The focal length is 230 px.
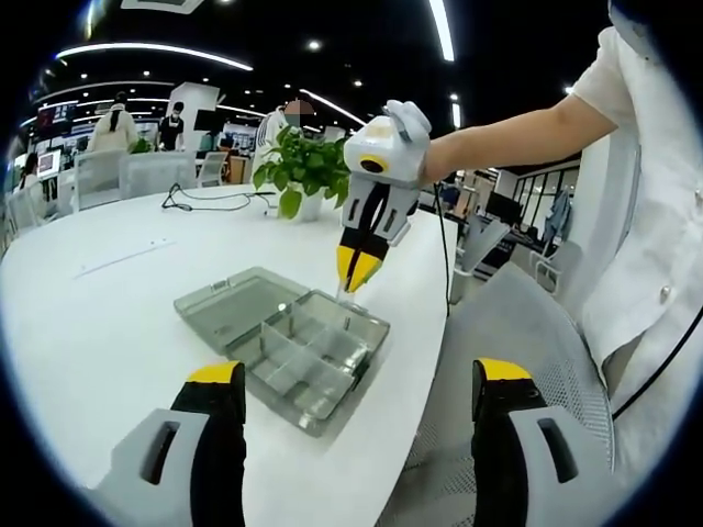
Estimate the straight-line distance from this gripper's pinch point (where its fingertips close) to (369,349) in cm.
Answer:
11.8

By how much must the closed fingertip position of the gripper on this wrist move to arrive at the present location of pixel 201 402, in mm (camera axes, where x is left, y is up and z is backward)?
(55, 12, 62)

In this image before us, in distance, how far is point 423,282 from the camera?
52.5 cm

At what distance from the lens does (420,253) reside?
730 millimetres

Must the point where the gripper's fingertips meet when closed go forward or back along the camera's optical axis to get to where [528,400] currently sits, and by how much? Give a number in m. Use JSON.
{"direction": "back", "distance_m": 0.057}

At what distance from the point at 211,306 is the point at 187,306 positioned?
3.3 centimetres

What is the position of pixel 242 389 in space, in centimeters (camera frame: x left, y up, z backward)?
(5.0, -5.5, -8.1)

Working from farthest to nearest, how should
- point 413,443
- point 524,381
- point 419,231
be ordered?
point 419,231, point 413,443, point 524,381

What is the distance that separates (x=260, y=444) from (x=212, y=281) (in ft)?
0.911

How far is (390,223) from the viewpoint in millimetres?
236

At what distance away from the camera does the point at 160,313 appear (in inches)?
9.02

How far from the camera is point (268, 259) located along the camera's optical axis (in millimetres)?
452

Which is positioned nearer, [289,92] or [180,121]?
[180,121]

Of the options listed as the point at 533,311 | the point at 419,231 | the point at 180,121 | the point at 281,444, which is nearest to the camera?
the point at 281,444

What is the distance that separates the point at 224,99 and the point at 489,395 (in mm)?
6478

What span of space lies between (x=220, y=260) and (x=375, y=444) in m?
0.405

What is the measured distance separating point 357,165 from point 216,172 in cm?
308.8

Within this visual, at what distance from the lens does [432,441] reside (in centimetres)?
17.6

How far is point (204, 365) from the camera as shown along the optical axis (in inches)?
7.69

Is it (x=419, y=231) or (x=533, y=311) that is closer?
(x=533, y=311)

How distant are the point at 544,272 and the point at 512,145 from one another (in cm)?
243.0

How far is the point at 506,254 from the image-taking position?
251.8 cm

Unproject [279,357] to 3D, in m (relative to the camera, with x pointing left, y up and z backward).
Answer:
(0.085, -0.105, -0.231)

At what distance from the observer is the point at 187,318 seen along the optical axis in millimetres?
210

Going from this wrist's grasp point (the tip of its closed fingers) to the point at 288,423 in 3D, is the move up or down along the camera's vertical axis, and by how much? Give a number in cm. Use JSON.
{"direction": "down", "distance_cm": 9.1}

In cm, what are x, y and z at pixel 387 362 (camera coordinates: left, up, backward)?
(-3.9, -12.9, -27.5)
